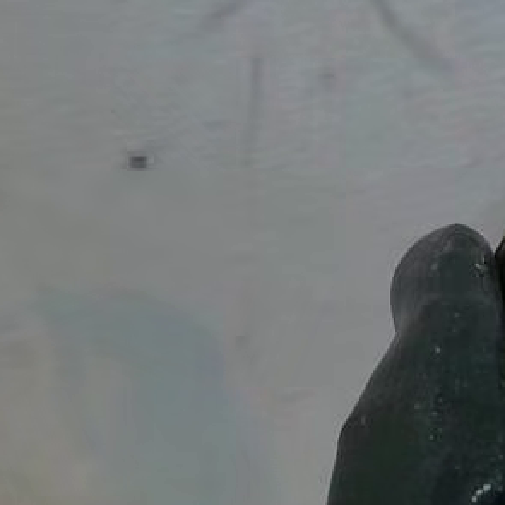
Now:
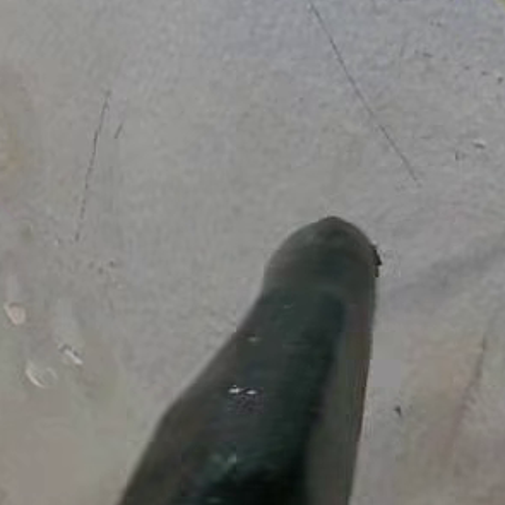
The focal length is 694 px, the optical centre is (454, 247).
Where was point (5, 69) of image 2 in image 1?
out of view
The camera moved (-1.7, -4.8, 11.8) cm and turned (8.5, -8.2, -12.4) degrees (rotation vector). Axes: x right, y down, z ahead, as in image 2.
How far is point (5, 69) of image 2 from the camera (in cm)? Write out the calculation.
Same point in image 1: out of view, so can't triangulate
Depth by eye ~ 26.7 cm
